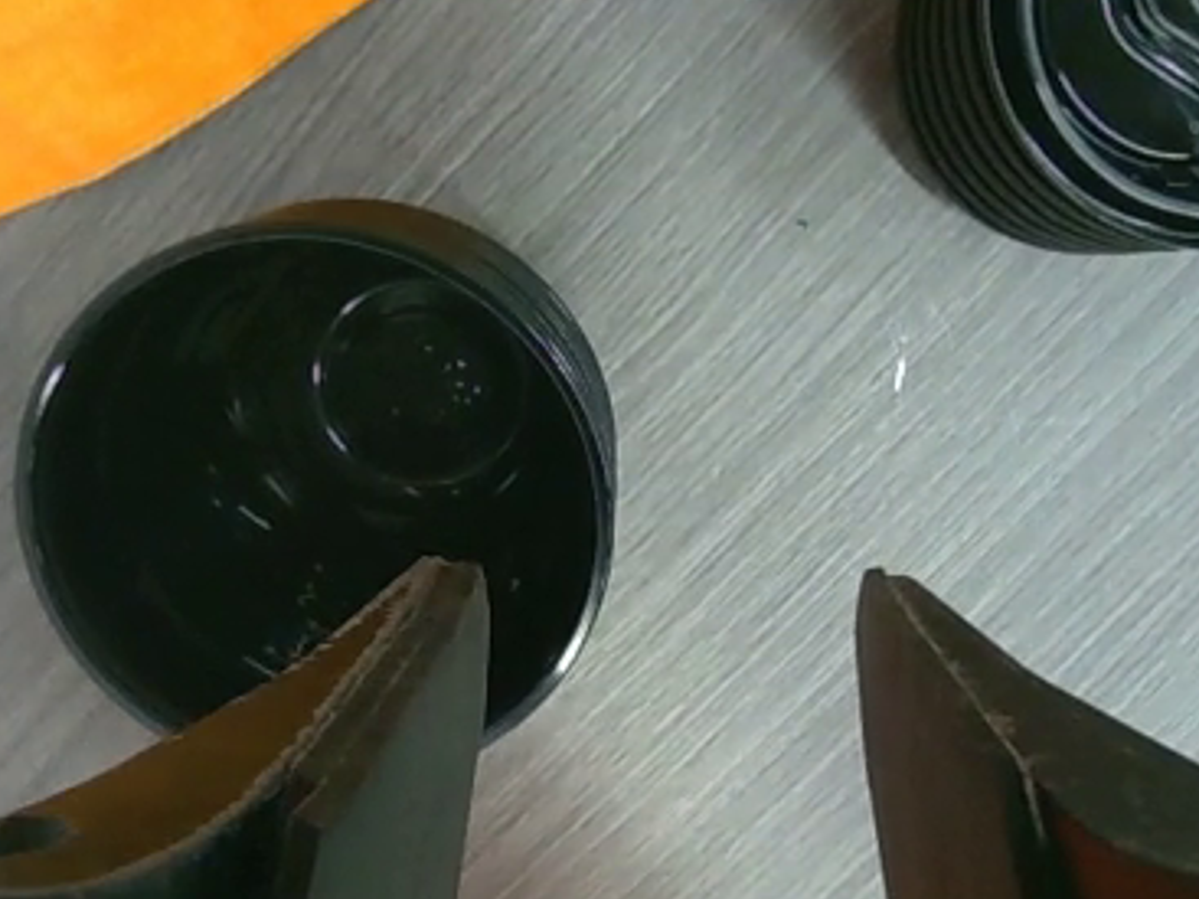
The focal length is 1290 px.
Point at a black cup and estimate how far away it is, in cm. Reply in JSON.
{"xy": [325, 397], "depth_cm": 27.5}
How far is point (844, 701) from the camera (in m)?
0.35
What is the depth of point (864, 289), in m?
0.32
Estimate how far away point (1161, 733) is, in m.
0.35
